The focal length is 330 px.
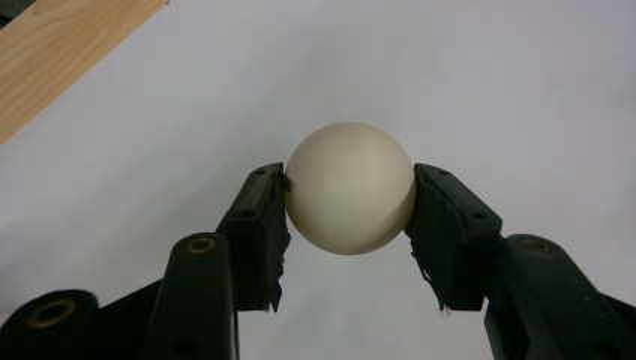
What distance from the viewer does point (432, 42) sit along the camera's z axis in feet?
0.799

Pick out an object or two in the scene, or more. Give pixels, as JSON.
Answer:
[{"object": "ball", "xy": [350, 186]}]

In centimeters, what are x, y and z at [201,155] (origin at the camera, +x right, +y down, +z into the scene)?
(-8.3, -1.8, 23.2)

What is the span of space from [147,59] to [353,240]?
23.1cm

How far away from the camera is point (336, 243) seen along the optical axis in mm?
94

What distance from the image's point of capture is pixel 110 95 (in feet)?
0.784

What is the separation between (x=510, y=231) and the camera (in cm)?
22.4

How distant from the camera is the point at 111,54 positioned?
0.244 m

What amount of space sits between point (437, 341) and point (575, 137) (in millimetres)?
175

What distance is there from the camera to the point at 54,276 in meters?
0.220

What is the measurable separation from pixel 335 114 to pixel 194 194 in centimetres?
11.5

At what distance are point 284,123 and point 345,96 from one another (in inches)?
1.93

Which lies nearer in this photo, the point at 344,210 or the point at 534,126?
the point at 344,210

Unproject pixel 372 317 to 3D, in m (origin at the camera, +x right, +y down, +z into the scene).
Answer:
(0.036, 0.091, 0.216)

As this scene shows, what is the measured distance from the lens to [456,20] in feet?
0.807

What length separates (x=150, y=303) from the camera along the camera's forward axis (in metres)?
0.067

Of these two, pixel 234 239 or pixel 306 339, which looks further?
pixel 306 339

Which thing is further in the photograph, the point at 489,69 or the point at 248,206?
the point at 489,69
